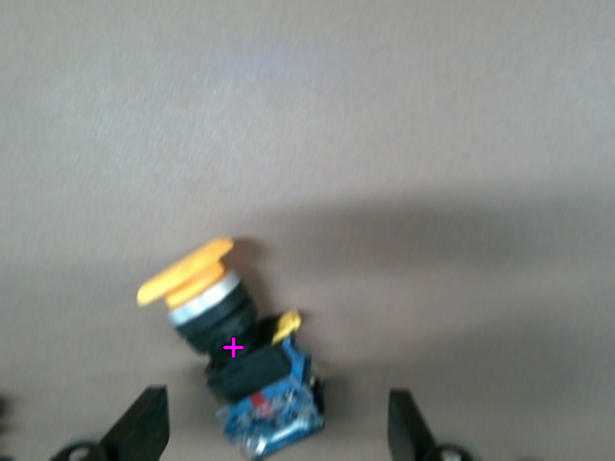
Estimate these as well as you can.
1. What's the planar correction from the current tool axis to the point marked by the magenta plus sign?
0.015 metres left, then 0.030 metres up.
